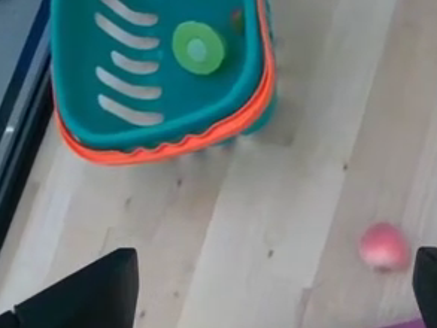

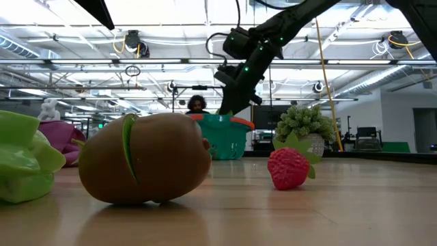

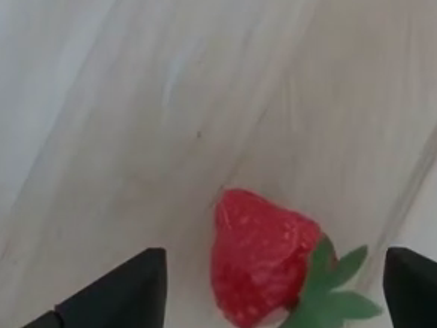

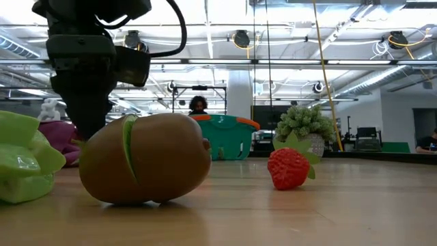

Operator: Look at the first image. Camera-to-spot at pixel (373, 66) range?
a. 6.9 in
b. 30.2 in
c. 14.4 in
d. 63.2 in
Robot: c
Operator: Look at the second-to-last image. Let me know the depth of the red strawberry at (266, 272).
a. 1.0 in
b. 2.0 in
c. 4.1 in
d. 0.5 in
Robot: c
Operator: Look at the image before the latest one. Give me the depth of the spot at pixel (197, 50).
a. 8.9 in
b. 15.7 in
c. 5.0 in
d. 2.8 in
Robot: c
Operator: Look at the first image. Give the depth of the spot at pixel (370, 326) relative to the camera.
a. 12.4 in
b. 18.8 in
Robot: a
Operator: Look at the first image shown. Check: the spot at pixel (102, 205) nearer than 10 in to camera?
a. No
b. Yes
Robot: a
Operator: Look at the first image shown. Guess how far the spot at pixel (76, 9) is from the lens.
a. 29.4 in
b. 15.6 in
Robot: b
